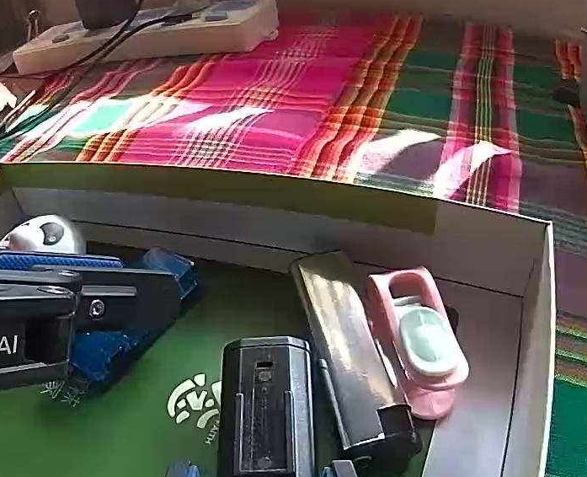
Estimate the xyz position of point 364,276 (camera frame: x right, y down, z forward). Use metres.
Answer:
(0.025, 0.013, 0.181)

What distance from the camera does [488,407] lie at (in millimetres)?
142

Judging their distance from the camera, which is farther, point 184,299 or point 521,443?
point 184,299

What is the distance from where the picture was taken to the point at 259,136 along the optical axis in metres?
0.27

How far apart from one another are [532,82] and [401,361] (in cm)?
27.0

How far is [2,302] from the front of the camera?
8.2 cm

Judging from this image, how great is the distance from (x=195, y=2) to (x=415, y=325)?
37.7cm

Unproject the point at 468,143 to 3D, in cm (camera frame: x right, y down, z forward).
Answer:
(8.9, -5.1, 25.4)

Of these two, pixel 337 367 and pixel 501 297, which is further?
pixel 501 297

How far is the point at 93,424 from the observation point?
0.15m

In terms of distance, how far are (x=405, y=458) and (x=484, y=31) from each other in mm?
381

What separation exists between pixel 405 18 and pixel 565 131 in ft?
0.69

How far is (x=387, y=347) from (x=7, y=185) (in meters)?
0.20

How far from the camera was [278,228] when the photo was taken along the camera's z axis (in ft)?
0.63

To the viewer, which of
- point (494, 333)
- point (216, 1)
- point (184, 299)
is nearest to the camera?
point (494, 333)

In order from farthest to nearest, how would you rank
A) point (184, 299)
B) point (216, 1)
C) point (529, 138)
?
point (216, 1) → point (529, 138) → point (184, 299)

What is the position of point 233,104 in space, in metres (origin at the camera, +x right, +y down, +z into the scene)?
(-0.035, -0.083, 0.311)

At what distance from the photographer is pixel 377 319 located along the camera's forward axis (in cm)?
15.3

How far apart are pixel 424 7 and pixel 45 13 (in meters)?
0.48

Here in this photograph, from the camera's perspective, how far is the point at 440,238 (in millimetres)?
169

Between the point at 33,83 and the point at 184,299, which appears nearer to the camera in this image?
the point at 184,299

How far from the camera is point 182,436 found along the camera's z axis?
14.4cm

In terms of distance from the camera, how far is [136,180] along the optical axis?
204mm
